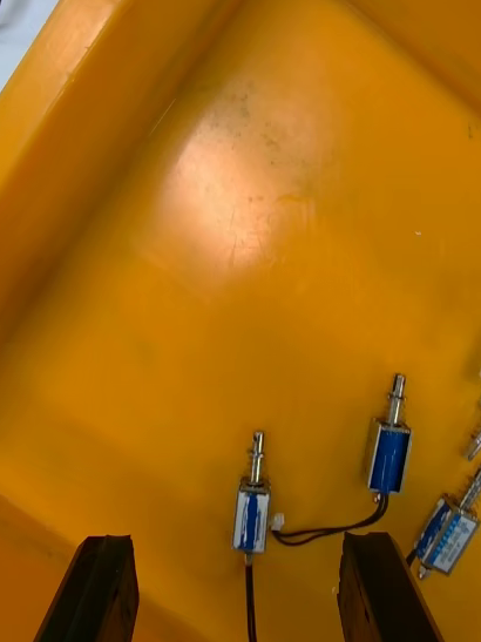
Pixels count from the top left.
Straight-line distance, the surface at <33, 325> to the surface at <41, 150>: 3.5 inches.
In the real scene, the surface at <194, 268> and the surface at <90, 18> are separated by 3.8 inches, point to point.
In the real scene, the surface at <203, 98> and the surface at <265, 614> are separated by 9.5 inches, point to point.
